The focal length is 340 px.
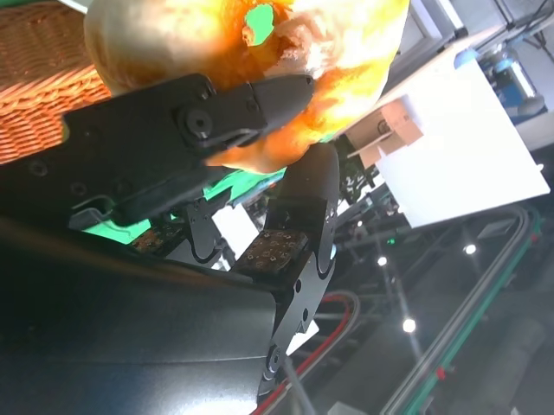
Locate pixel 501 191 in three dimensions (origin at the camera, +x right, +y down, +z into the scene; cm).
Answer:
(155.8, -10.7, 234.6)

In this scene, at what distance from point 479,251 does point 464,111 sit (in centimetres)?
292.7

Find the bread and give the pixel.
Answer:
(260, 53)

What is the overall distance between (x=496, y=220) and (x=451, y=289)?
1497mm

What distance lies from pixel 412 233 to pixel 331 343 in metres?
2.520

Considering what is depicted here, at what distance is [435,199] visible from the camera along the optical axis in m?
2.786

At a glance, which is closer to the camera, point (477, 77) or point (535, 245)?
point (477, 77)

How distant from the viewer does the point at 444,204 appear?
9.010ft

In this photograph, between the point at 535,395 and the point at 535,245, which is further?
the point at 535,245

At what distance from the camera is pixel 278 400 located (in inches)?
165.25

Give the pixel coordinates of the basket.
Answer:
(40, 86)

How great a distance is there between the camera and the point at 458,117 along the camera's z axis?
2.323 m

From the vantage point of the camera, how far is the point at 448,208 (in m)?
2.742

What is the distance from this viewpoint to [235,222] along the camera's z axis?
2.198 m

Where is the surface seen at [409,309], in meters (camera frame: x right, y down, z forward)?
(1.706, 1.356, 4.419)

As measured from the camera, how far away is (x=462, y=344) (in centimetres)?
329.1

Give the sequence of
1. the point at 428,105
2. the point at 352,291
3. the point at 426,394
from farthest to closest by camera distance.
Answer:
the point at 352,291 → the point at 426,394 → the point at 428,105

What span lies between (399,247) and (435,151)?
375.5cm

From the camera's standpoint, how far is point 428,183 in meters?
2.764
